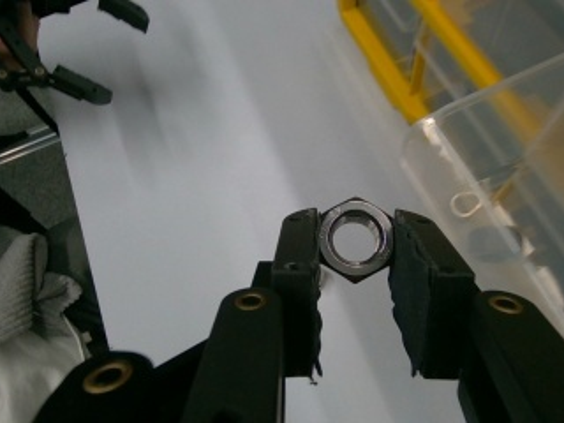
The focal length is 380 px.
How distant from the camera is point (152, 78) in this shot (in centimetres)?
42.9

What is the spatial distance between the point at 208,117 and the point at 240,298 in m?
0.349

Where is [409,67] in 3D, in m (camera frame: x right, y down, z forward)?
(0.110, -0.124, 0.320)

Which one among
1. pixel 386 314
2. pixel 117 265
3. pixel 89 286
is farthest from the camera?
pixel 89 286

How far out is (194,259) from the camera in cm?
33.8

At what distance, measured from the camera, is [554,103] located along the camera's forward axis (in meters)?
0.154

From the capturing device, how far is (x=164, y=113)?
407 mm

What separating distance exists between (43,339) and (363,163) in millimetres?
378

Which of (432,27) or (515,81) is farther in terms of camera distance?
(432,27)

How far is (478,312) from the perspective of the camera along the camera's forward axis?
0.208 feet

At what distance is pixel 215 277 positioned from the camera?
12.91 inches

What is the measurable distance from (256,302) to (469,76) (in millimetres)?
224

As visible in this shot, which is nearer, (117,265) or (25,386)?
(117,265)

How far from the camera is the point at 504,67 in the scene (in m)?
0.205

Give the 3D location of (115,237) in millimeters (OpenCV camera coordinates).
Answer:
(-150, 23, 361)

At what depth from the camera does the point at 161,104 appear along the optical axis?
41.3cm

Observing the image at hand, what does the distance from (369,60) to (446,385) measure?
0.951 feet
